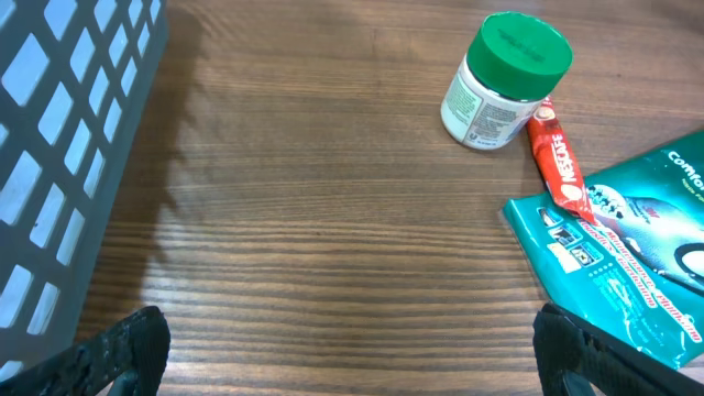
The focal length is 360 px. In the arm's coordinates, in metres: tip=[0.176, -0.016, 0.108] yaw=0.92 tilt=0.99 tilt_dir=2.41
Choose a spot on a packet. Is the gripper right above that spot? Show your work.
Packet: at (619, 265)
Going straight down, the gripper lands at: (323, 366)
Error right in the picture: about 0.196 m
Error up in the picture: about 0.063 m
Picture right, in the arm's axes = (cos(yaw), sin(yaw)) = (cos(0.92), sin(0.92)) = (0.606, 0.796)
Picture up, in the arm's axes = (-sin(yaw), cos(yaw)) = (-0.796, 0.606)
Move = error right * picture right + error up * picture up = 0.196 * (0.606, 0.796) + 0.063 * (-0.796, 0.606) = (0.069, 0.194) m
Goal = tip + move = (0.176, -0.016) + (0.069, 0.194) = (0.245, 0.178) m
Length of the move = sqrt(0.069^2 + 0.194^2) = 0.206 m
Lined up (within 0.02 m)? 0.206 >= 0.02, so no
